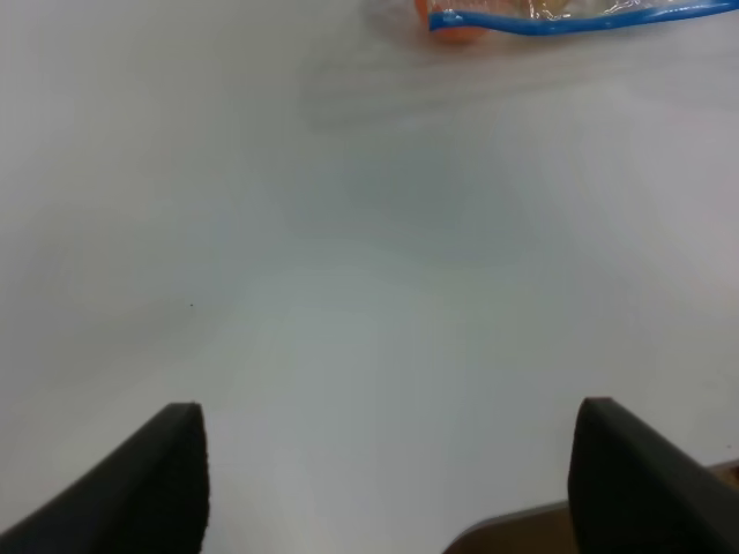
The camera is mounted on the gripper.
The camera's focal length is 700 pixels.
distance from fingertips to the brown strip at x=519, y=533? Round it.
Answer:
25 centimeters
